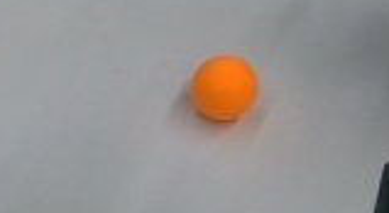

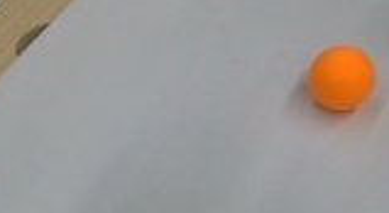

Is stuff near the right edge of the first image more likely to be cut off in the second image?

yes

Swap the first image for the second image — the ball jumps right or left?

right

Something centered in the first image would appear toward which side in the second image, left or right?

right

